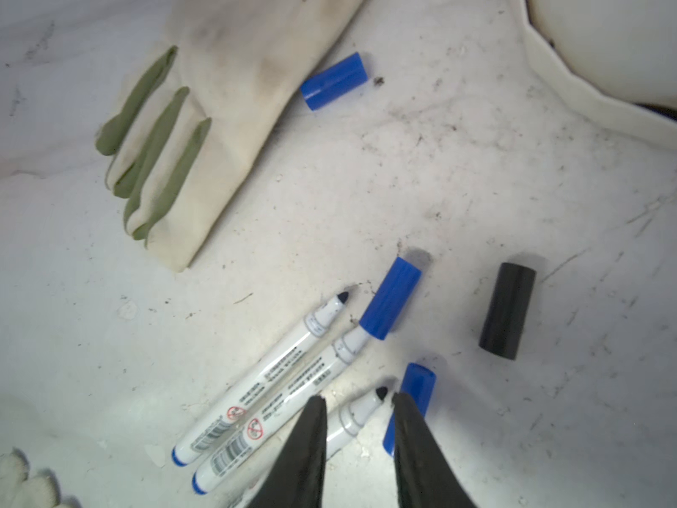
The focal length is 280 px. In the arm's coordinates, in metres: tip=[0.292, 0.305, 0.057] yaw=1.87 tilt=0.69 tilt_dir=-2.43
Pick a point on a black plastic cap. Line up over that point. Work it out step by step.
Black plastic cap: at (503, 327)
Spot straight below the gripper: (380, 374)
Offset right in the image: about 0.051 m
Offset up in the image: about 0.024 m
Image right, in the arm's axes = (cos(yaw), sin(yaw)) = (cos(1.87), sin(1.87)) = (-0.295, 0.956)
Image up, in the arm's axes = (-sin(yaw), cos(yaw)) = (-0.956, -0.295)
Move = offset right * image right + offset up * image up = 0.051 * (-0.295, 0.956) + 0.024 * (-0.956, -0.295) = (-0.038, 0.042) m
New position = tip + move = (0.292, 0.305) + (-0.038, 0.042) = (0.254, 0.347) m
Distance to move = sqrt((-0.038)^2 + 0.042^2) = 0.057 m
Lined up to begin with (within 0.02 m)? 0.057 >= 0.02, so no
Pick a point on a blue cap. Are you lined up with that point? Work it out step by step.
Blue cap: at (384, 307)
Spot straight below the gripper: (380, 374)
Offset right in the image: about 0.005 m
Offset up in the image: about 0.030 m
Image right, in the arm's axes = (cos(yaw), sin(yaw)) = (cos(1.87), sin(1.87)) = (-0.295, 0.956)
Image up, in the arm's axes = (-sin(yaw), cos(yaw)) = (-0.956, -0.295)
Move = offset right * image right + offset up * image up = 0.005 * (-0.295, 0.956) + 0.030 * (-0.956, -0.295) = (-0.030, -0.004) m
New position = tip + move = (0.292, 0.305) + (-0.030, -0.004) = (0.262, 0.301) m
Distance to move = sqrt((-0.030)^2 + (-0.004)^2) = 0.030 m
Lined up (within 0.02 m)? 0.030 >= 0.02, so no
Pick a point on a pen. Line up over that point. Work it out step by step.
Pen: at (300, 339)
Spot straight below the gripper: (380, 374)
Offset right in the image: about -0.035 m
Offset up in the image: about 0.016 m
Image right, in the arm's axes = (cos(yaw), sin(yaw)) = (cos(1.87), sin(1.87)) = (-0.295, 0.956)
Image up, in the arm's axes = (-sin(yaw), cos(yaw)) = (-0.956, -0.295)
Move = offset right * image right + offset up * image up = -0.035 * (-0.295, 0.956) + 0.016 * (-0.956, -0.295) = (-0.005, -0.038) m
New position = tip + move = (0.292, 0.305) + (-0.005, -0.038) = (0.287, 0.267) m
Distance to move = sqrt((-0.005)^2 + (-0.038)^2) = 0.038 m
Lined up to begin with (within 0.02 m)? 0.038 >= 0.02, so no
